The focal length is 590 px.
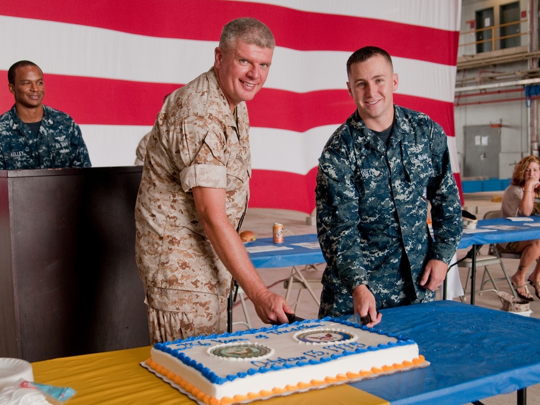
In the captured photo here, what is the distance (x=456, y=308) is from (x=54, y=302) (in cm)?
153

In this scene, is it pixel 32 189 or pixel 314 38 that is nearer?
pixel 32 189

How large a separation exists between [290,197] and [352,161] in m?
4.96

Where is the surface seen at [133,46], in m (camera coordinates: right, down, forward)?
(-1.39, -1.58, 5.98)

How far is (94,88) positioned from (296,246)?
10.2 feet

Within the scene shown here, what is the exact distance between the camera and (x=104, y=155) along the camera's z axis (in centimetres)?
584

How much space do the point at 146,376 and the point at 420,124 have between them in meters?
1.33

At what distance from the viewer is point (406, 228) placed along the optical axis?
6.61ft

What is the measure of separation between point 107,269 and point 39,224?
13.9 inches

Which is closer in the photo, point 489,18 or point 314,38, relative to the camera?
point 314,38

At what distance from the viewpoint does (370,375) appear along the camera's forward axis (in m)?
1.19

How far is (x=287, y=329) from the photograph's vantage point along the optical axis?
1.43 metres

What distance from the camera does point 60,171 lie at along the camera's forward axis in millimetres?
2336

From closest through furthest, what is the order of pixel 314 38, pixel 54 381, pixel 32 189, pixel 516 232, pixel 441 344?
pixel 54 381 → pixel 441 344 → pixel 32 189 → pixel 516 232 → pixel 314 38

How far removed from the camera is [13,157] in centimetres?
289

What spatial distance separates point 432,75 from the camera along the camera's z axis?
26.6ft

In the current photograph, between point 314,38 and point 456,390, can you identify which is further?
point 314,38

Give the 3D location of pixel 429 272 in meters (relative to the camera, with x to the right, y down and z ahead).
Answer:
(0.55, 0.24, 2.04)

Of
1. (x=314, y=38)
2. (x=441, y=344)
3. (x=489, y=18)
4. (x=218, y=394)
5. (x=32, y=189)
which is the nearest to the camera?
(x=218, y=394)

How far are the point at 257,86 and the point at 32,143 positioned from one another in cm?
167

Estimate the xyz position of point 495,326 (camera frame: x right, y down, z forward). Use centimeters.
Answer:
(62, 34, 160)

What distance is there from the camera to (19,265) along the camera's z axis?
2.24 meters

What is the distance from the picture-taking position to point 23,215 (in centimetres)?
225
